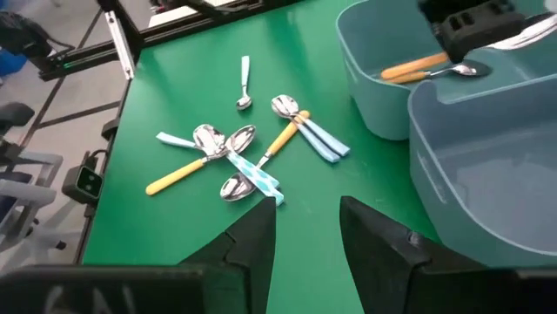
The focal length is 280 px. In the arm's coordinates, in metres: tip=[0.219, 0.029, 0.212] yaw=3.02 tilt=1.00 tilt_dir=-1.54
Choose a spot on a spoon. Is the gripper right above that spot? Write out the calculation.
Spoon: at (473, 69)
Going straight down, the gripper lands at: (342, 303)
Offset right in the image ≈ 0.235 m
Offset up in the image ≈ 0.311 m
Image right, in the arm's axes = (cos(yaw), sin(yaw)) = (cos(3.02), sin(3.02)) = (-0.993, 0.121)
Image up, in the arm's axes = (-sin(yaw), cos(yaw)) = (-0.121, -0.993)
Move = offset right × image right + offset up × image up = 0.235 × (-0.993, 0.121) + 0.311 × (-0.121, -0.993) = (-0.271, -0.280) m
Target = tip + move = (0.219, 0.029) + (-0.271, -0.280) = (-0.052, -0.251) m
Length of the move = √((-0.271)² + (-0.280)²) = 0.390 m
Lined up (within 0.02 m)? 0.390 ≥ 0.02, so no
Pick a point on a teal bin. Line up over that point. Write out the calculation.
Teal bin: at (385, 37)
Going straight down, the gripper lands at: (342, 303)
Offset right in the image ≈ 0.114 m
Offset up in the image ≈ 0.355 m
Image right, in the arm's axes = (cos(yaw), sin(yaw)) = (cos(3.02), sin(3.02)) = (-0.993, 0.121)
Image up, in the arm's axes = (-sin(yaw), cos(yaw)) = (-0.121, -0.993)
Move = offset right × image right + offset up × image up = 0.114 × (-0.993, 0.121) + 0.355 × (-0.121, -0.993) = (-0.156, -0.339) m
Target = tip + move = (0.219, 0.029) + (-0.156, -0.339) = (0.063, -0.310) m
Length of the move = √((-0.156)² + (-0.339)²) = 0.373 m
Lined up before the move (within 0.02 m)? 0.373 ≥ 0.02, so no
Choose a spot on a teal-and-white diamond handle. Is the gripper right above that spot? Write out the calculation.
Teal-and-white diamond handle: at (265, 182)
Going straight down, the gripper lands at: (342, 303)
Offset right in the image ≈ -0.083 m
Offset up in the image ≈ 0.148 m
Image right, in the arm's axes = (cos(yaw), sin(yaw)) = (cos(3.02), sin(3.02)) = (-0.993, 0.121)
Image up, in the arm's axes = (-sin(yaw), cos(yaw)) = (-0.121, -0.993)
Move = offset right × image right + offset up × image up = -0.083 × (-0.993, 0.121) + 0.148 × (-0.121, -0.993) = (0.065, -0.157) m
Target = tip + move = (0.219, 0.029) + (0.065, -0.157) = (0.284, -0.128) m
Length of the move = √(0.065² + (-0.157)²) = 0.170 m
Lined up (within 0.02 m)? 0.170 ≥ 0.02, so no
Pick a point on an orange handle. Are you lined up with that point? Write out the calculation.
Orange handle: at (426, 62)
Going straight down, the gripper lands at: (342, 303)
Offset right in the image ≈ 0.168 m
Offset up in the image ≈ 0.322 m
Image right, in the arm's axes = (cos(yaw), sin(yaw)) = (cos(3.02), sin(3.02)) = (-0.993, 0.121)
Image up, in the arm's axes = (-sin(yaw), cos(yaw)) = (-0.121, -0.993)
Move = offset right × image right + offset up × image up = 0.168 × (-0.993, 0.121) + 0.322 × (-0.121, -0.993) = (-0.206, -0.299) m
Target = tip + move = (0.219, 0.029) + (-0.206, -0.299) = (0.013, -0.270) m
Length of the move = √((-0.206)² + (-0.299)²) = 0.363 m
Lined up (within 0.02 m)? 0.363 ≥ 0.02, so no
